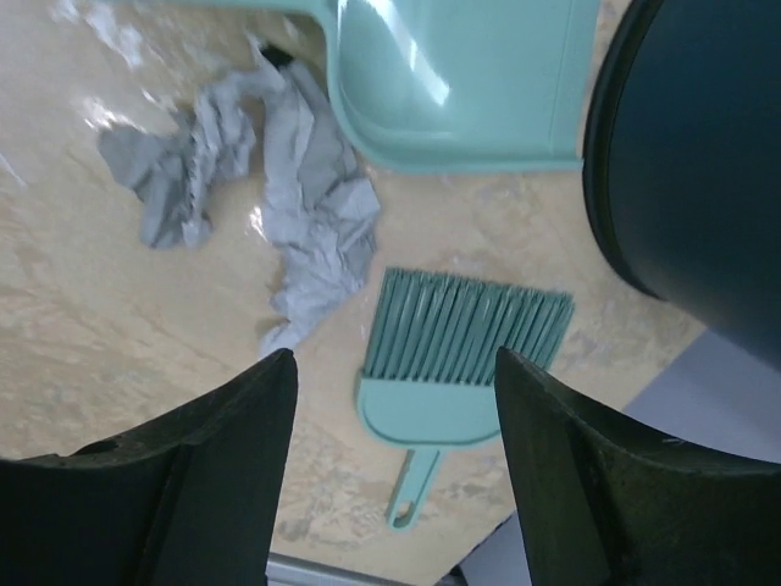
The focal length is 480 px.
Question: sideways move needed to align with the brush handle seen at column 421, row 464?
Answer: I need to move sideways to line up with the brush handle seen at column 421, row 464, and the move is 1.5 centimeters right.

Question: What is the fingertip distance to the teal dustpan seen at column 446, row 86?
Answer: The teal dustpan seen at column 446, row 86 lies roughly 12.5 centimeters from the fingertips.

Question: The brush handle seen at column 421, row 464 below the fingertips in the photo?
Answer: Yes.

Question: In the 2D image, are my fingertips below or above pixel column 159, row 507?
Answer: In the 2D image, the fingertips are above pixel column 159, row 507.

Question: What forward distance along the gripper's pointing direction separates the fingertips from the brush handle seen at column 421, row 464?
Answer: Depth-wise, along the approach, the brush handle seen at column 421, row 464 lies in front of the fingers by 3.7 centimeters.

